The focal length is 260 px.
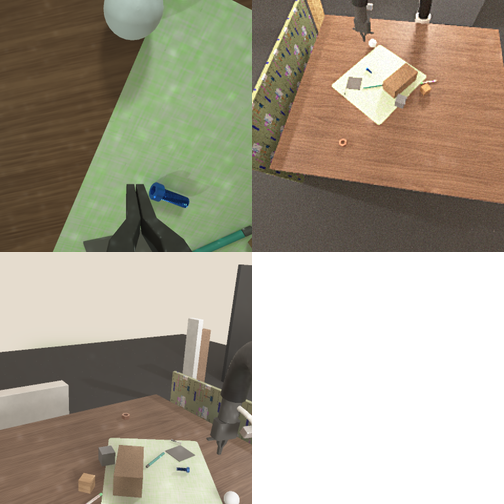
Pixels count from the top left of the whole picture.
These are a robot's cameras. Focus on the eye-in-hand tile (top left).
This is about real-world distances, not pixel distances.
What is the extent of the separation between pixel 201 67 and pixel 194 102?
0.03 m

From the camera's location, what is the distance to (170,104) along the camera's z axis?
0.792ft

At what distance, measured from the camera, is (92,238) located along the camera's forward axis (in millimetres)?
299

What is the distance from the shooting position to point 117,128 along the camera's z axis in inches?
9.65

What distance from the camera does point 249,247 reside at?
13.10 inches

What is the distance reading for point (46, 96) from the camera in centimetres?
22.5

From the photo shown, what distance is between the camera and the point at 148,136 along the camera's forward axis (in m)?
0.25

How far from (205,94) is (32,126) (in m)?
0.16

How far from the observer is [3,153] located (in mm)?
242

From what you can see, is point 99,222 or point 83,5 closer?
point 83,5

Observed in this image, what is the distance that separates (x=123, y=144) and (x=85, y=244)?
13.7 centimetres

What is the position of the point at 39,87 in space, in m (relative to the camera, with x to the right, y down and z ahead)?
(-0.076, -0.034, 0.221)

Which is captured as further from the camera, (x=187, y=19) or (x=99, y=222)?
(x=99, y=222)

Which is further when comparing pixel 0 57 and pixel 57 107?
pixel 57 107

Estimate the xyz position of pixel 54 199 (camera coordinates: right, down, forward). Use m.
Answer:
(-0.077, 0.080, 0.271)

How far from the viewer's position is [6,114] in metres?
0.23

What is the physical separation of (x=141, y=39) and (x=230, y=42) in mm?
77
